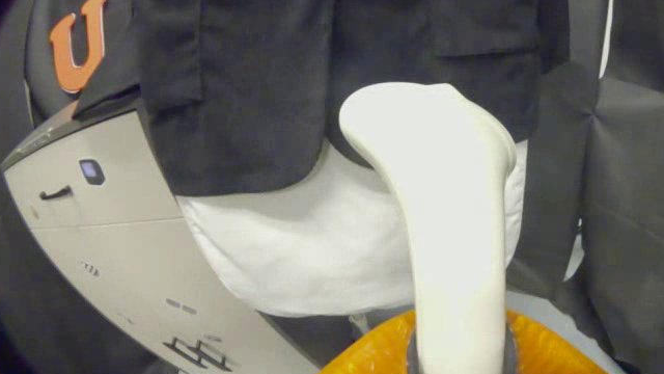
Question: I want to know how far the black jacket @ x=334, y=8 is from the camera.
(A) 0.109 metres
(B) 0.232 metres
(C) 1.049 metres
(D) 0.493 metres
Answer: (B)

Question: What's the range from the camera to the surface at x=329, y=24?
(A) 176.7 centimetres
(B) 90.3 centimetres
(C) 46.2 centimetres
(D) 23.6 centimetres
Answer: (D)

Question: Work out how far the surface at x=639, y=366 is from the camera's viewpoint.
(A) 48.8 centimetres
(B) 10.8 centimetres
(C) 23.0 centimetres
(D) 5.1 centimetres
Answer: (A)

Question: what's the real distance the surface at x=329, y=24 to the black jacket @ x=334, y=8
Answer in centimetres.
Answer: 1.6 centimetres

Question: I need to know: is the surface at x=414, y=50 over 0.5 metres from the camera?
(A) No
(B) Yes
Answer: (A)

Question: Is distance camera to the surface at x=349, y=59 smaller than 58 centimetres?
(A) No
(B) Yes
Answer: (B)

